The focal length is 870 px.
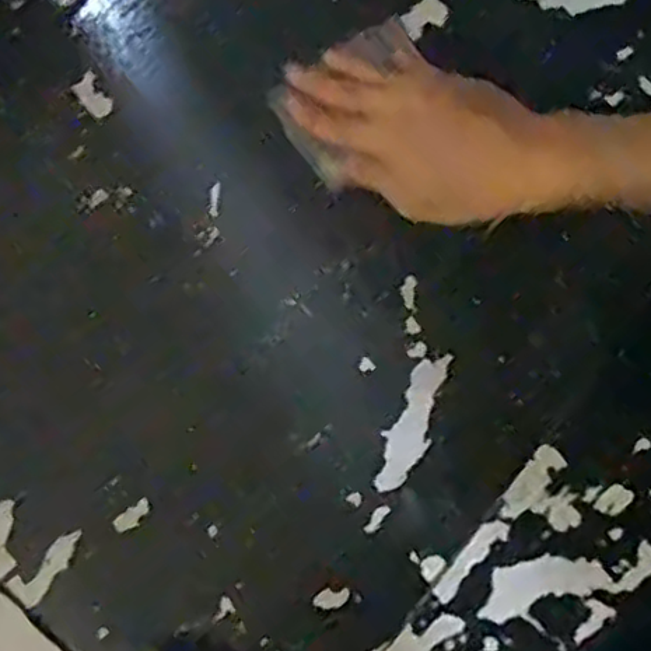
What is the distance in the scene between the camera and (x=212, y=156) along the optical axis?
53.4 centimetres

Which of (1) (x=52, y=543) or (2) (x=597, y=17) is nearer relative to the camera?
(1) (x=52, y=543)

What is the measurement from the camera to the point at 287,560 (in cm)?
48.4

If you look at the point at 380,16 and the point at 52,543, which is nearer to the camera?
the point at 52,543

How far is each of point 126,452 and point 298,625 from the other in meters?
0.134

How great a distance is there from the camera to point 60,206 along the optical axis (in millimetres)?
526

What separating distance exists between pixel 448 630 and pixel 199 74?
1.191 feet

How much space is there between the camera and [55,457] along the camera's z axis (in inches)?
19.39

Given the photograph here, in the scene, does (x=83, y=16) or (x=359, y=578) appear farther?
(x=83, y=16)

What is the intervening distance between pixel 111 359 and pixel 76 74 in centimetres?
19.1

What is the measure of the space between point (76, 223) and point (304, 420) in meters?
0.184

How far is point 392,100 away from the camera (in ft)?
1.657

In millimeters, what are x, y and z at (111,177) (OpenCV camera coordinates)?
(-133, -92, 531)

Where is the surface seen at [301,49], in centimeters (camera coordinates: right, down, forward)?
(-1.5, -17.7, 54.8)

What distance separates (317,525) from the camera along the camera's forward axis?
0.488 metres

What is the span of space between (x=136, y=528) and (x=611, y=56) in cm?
41.1

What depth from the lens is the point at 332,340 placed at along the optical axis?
50.9 centimetres

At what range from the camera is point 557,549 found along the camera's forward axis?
484 mm

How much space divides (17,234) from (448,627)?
0.337 m

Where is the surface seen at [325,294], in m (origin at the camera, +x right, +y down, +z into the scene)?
(0.000, -0.018, 0.515)

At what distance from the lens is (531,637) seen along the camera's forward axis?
0.473m
